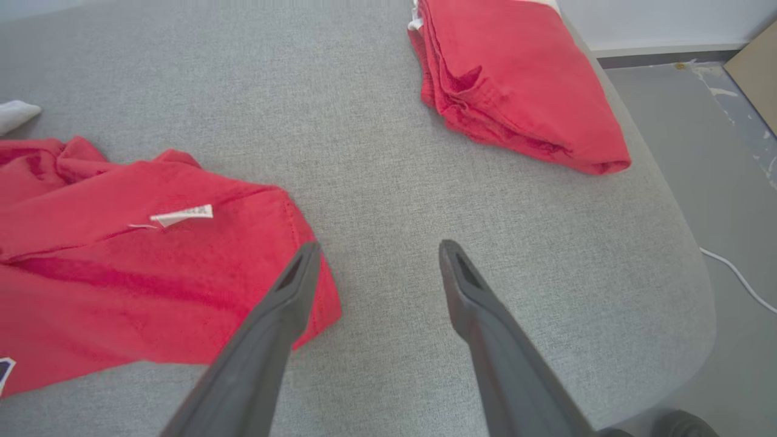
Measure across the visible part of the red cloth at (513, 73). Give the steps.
Real span ≈ 16.9 cm
Endpoints: (413, 45), (606, 100)
Apparent span = sqrt((606 - 413)^2 + (100 - 45)^2) = 201 px
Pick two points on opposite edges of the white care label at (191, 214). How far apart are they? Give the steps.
Real span ≈ 2.9 cm
Endpoints: (156, 221), (212, 210)
Apparent span = sqrt((212 - 156)^2 + (221 - 210)^2) = 57 px
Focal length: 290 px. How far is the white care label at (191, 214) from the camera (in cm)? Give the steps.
Distance from the camera = focal length * real span / apparent span = 290 * 2.9 / 57 = 14.8 cm
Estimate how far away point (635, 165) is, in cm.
24.6
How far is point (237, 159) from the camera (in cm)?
21.9
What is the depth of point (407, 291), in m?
0.200
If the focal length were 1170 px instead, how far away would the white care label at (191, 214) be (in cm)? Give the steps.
Distance from the camera = focal length * real span / apparent span = 1170 * 2.9 / 57 = 59.5 cm
